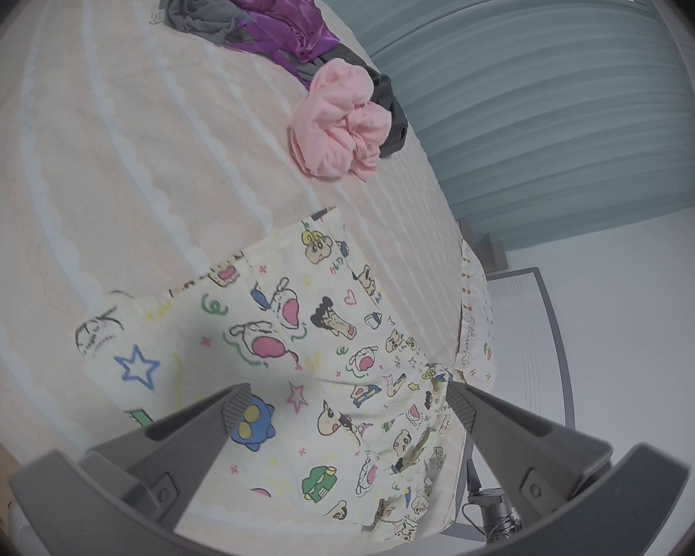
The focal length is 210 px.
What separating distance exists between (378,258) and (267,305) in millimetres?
228

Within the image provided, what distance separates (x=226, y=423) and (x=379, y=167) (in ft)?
1.686

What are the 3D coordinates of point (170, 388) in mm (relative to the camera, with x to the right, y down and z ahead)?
(-109, 68, 97)

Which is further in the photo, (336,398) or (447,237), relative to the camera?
(447,237)

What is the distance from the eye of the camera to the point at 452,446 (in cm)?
53.4

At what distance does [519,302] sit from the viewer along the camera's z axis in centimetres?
103.2

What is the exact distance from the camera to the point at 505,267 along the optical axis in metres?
1.282

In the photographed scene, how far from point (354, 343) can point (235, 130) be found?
28.4cm

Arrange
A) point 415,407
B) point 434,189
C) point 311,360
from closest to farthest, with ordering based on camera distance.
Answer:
point 311,360, point 415,407, point 434,189

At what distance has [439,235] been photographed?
2.467 ft

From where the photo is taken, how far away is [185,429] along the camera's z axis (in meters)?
0.043

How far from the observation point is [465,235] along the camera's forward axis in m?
1.400

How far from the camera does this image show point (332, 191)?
0.964ft

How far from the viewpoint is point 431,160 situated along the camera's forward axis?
1.261 metres

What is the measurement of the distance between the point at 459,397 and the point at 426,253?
0.541m

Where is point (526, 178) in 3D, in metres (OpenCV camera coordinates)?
(1.186, -0.665, 1.061)

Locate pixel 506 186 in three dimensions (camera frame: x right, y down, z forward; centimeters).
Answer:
(108.0, -62.8, 116.3)

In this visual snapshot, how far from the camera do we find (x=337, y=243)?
0.271 m

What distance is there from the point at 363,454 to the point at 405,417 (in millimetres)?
151

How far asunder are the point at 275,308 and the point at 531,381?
113.7 cm

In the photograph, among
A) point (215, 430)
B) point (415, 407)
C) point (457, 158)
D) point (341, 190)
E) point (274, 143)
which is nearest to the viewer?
point (215, 430)

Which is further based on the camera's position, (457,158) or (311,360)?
(457,158)
